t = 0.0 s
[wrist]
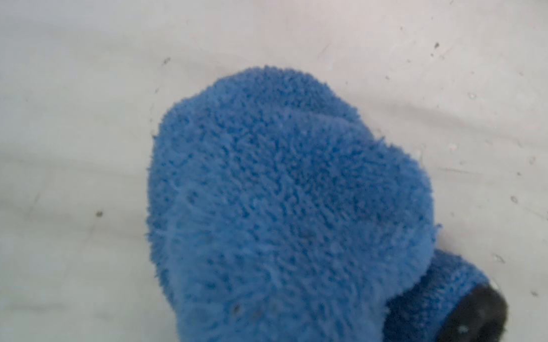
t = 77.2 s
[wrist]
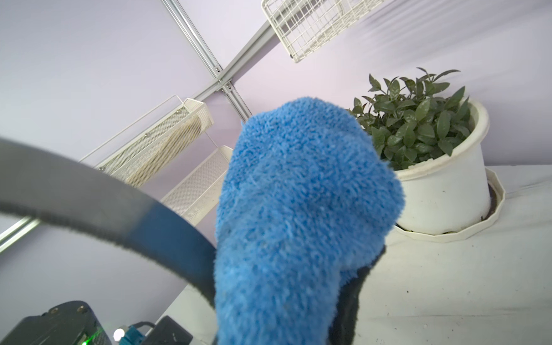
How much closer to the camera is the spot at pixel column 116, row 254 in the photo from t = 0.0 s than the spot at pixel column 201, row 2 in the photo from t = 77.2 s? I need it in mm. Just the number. 457
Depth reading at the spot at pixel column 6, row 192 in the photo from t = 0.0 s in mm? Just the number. 121
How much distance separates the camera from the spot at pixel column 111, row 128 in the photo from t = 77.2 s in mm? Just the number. 564
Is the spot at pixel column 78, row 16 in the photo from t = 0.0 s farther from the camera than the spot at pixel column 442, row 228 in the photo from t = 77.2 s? No
